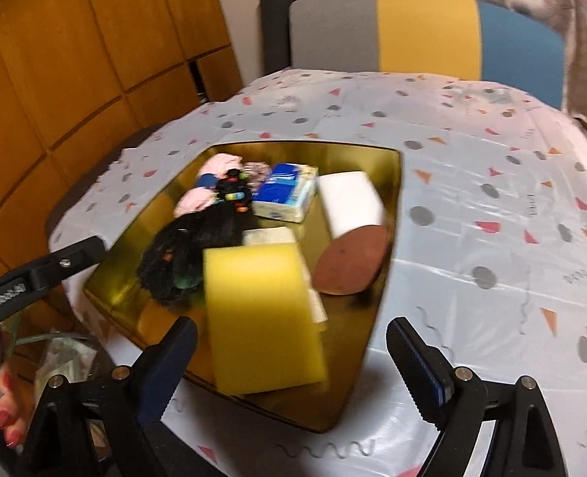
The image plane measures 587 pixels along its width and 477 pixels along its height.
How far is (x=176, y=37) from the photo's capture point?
840 millimetres

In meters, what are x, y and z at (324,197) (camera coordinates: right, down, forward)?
(0.033, -0.043, 0.270)

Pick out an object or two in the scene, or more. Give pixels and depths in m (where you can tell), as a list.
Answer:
- white foam block (350, 201): 0.253 m
- blue tissue pack (288, 193): 0.262 m
- counter (482, 163): 0.310 m
- brown round sponge (351, 261): 0.180 m
- shallow gold metal tray (390, 221)
- yellow foam sponge block (261, 319): 0.154 m

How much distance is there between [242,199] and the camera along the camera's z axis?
24.5 cm

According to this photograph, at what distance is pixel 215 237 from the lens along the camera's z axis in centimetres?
19.0

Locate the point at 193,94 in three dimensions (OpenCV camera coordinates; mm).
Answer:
(-494, -723, 1071)

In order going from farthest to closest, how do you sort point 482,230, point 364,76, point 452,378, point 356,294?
point 364,76 > point 482,230 > point 356,294 > point 452,378

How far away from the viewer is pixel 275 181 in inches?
10.93

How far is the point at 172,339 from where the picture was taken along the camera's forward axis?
8.8cm

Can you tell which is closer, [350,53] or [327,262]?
[327,262]

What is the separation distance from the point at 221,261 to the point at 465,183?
315mm

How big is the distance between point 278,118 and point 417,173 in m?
0.32

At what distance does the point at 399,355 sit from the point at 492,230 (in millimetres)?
234

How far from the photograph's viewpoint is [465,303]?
0.603ft

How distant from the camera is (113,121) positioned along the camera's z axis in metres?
0.75

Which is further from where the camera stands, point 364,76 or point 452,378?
point 364,76

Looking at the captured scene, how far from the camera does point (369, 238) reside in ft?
0.61

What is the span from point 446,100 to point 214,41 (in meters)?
1.21
